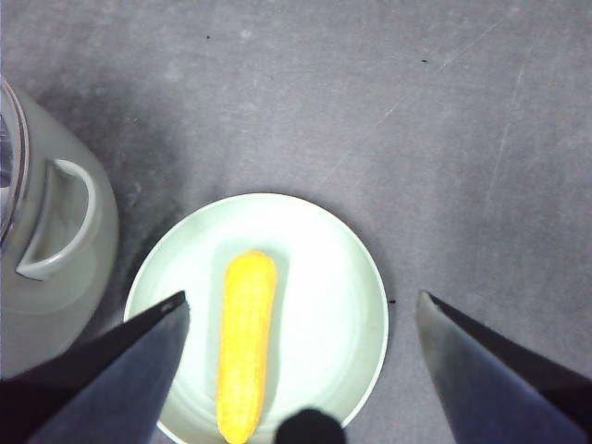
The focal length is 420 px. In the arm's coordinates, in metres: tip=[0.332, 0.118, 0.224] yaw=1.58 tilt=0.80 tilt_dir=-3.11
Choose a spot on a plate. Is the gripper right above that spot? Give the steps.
Plate: pixel (329, 318)
Going straight down, the gripper lands at: (306, 365)
Offset right in the picture ~ 0.019 m
Offset up in the picture ~ 0.035 m
Picture right, in the arm's axes = (cos(yaw), sin(yaw)) = (cos(1.58), sin(1.58)) = (-0.009, 1.000)
Picture up, in the arm's axes = (-sin(yaw), cos(yaw)) = (-1.000, -0.009)
Move = offset right * picture right + offset up * picture up = 0.019 * (-0.009, 1.000) + 0.035 * (-1.000, -0.009) = (-0.035, 0.019) m
New position = tip + move = (0.332, 0.118) + (-0.035, 0.019) = (0.297, 0.137) m
Length of the move = sqrt((-0.035)**2 + 0.019**2) = 0.040 m
Lined up (within 0.02 m)? 0.040 >= 0.02, so no
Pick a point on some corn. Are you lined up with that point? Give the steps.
Corn: pixel (252, 277)
Going straight down, the gripper lands at: (306, 365)
Offset right in the picture ~ -0.040 m
Offset up in the picture ~ 0.058 m
Picture right, in the arm's axes = (cos(yaw), sin(yaw)) = (cos(1.58), sin(1.58)) = (-0.009, 1.000)
Picture up, in the arm's axes = (-sin(yaw), cos(yaw)) = (-1.000, -0.009)
Move = offset right * picture right + offset up * picture up = -0.040 * (-0.009, 1.000) + 0.058 * (-1.000, -0.009) = (-0.058, -0.041) m
New position = tip + move = (0.332, 0.118) + (-0.058, -0.041) = (0.274, 0.077) m
Length of the move = sqrt((-0.058)**2 + (-0.041)**2) = 0.071 m
Lined up (within 0.02 m)? 0.071 >= 0.02, so no
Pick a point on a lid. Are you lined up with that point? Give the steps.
Lid: pixel (13, 129)
Going straight down, the gripper lands at: (306, 365)
Offset right in the picture ~ -0.180 m
Offset up in the picture ~ 0.124 m
Picture right, in the arm's axes = (cos(yaw), sin(yaw)) = (cos(1.58), sin(1.58)) = (-0.009, 1.000)
Picture up, in the arm's axes = (-sin(yaw), cos(yaw)) = (-1.000, -0.009)
Move = offset right * picture right + offset up * picture up = -0.180 * (-0.009, 1.000) + 0.124 * (-1.000, -0.009) = (-0.122, -0.181) m
New position = tip + move = (0.332, 0.118) + (-0.122, -0.181) = (0.210, -0.063) m
Length of the move = sqrt((-0.122)**2 + (-0.181)**2) = 0.218 m
Lined up (within 0.02 m)? 0.218 >= 0.02, so no
